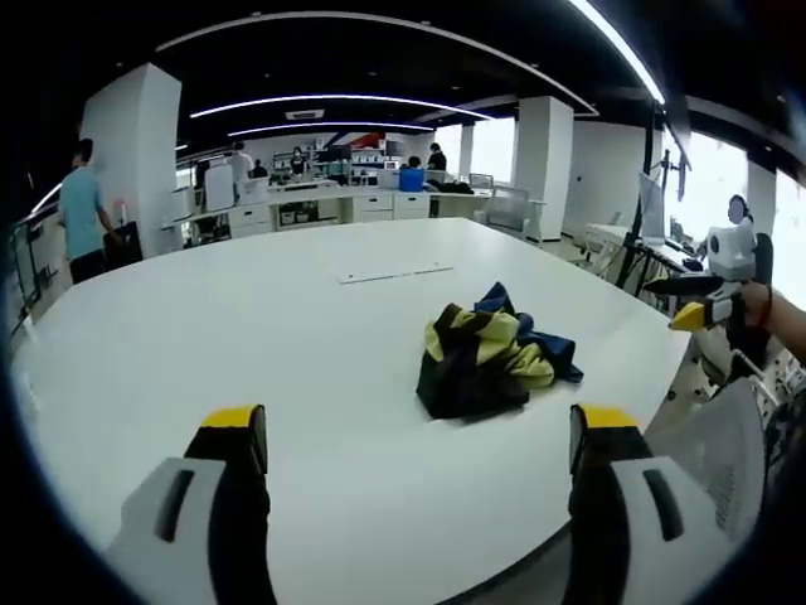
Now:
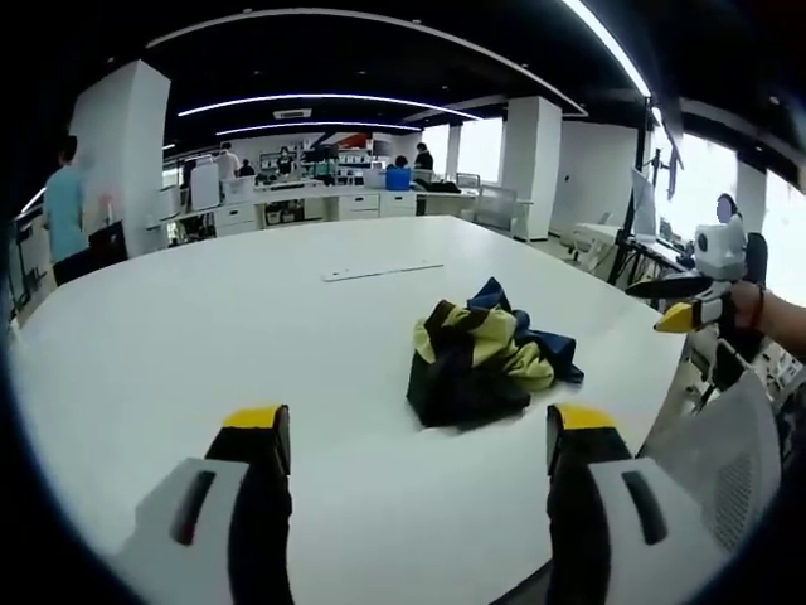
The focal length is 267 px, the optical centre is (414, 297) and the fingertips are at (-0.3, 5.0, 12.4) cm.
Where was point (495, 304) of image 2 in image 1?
[499, 307]
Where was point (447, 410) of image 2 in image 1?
[454, 405]
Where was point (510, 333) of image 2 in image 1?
[513, 335]
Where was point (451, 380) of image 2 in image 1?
[457, 377]
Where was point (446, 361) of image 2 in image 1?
[453, 360]
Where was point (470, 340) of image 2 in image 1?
[476, 341]
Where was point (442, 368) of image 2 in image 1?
[449, 367]
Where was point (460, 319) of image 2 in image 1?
[466, 321]
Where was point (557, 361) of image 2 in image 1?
[557, 361]
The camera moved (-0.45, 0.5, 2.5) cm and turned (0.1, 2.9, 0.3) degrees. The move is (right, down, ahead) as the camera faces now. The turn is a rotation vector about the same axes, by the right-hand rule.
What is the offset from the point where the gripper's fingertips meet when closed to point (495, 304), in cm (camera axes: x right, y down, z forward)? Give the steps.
Match in image 1: (499, 307)
Lens distortion: too large to triangulate
Depth by eye ≈ 32.8 cm
Right of the camera ≈ 10.2 cm
Down from the camera ≈ 0.9 cm
Offset = (right, down, depth) - fingertips = (10.2, 0.9, 32.8) - (-0.3, 5.0, 12.4) = (10.5, -4.1, 20.4) cm
Between the fingers? no
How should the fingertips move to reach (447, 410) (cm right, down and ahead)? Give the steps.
Match in image 1: (454, 405)
Lens distortion: small
Corrected for the turn = (454, 405) rotated by (-0.1, -2.9, -0.3) degrees = (441, 405)
Disparity in x = 441 - 447 = -6 px, too small to triangulate
Depth by eye ≈ 25.4 cm
Right of the camera ≈ 3.3 cm
Down from the camera ≈ 11.5 cm
Offset = (right, down, depth) - fingertips = (3.3, 11.5, 25.4) - (-0.3, 5.0, 12.4) = (3.6, 6.5, 13.0) cm
Between the fingers? no
